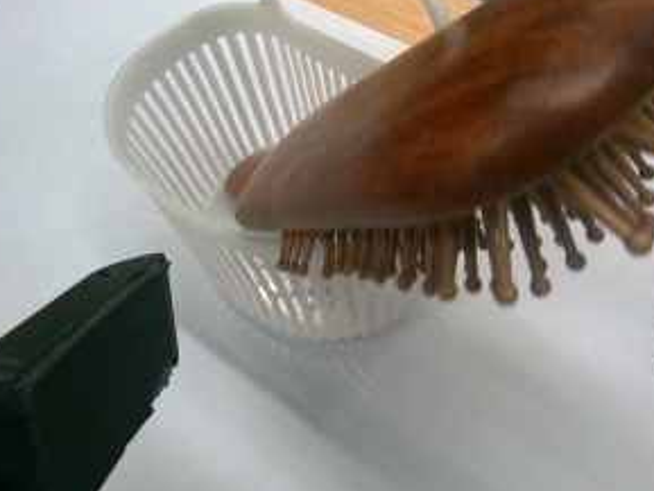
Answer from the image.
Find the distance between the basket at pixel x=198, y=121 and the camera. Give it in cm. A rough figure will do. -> 24 cm.
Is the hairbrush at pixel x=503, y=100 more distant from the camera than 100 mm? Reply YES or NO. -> NO.
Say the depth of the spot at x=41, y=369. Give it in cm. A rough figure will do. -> 6 cm.
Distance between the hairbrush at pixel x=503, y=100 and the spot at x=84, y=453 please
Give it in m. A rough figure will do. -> 0.07 m.
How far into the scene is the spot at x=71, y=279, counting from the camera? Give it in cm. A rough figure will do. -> 26 cm.
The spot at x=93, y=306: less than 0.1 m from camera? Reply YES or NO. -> YES.
